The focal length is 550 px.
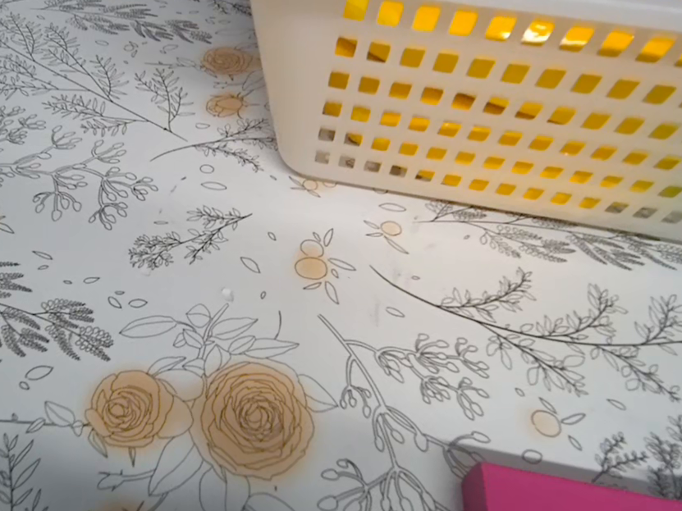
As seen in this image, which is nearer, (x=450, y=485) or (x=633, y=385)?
(x=450, y=485)

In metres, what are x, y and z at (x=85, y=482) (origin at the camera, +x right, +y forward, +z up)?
(-0.077, 0.153, -0.065)

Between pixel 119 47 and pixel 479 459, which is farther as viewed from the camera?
pixel 119 47

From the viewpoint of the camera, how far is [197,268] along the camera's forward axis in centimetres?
21.2

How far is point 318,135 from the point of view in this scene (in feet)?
0.727

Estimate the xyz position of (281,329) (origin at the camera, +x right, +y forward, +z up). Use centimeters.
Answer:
(-2.3, 20.3, -2.6)

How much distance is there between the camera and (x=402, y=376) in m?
0.202

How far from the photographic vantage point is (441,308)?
0.738 feet

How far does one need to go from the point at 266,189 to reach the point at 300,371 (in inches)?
3.40

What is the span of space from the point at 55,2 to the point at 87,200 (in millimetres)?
170

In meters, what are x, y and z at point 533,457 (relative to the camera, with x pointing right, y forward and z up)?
(0.058, 0.195, -0.061)

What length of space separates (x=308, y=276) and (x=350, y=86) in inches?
2.69

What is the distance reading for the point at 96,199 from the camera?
0.734ft

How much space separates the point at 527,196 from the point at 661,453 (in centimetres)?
9.5

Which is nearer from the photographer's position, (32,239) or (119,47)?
(32,239)

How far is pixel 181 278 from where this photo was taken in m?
0.208

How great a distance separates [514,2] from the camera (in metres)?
0.154

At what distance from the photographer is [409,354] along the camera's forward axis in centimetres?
20.9

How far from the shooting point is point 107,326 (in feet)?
0.615

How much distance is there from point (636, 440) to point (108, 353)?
0.178 metres

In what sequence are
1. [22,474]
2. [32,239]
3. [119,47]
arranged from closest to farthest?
1. [22,474]
2. [32,239]
3. [119,47]

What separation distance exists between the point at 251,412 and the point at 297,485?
26 mm

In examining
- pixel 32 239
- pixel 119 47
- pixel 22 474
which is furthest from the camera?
pixel 119 47
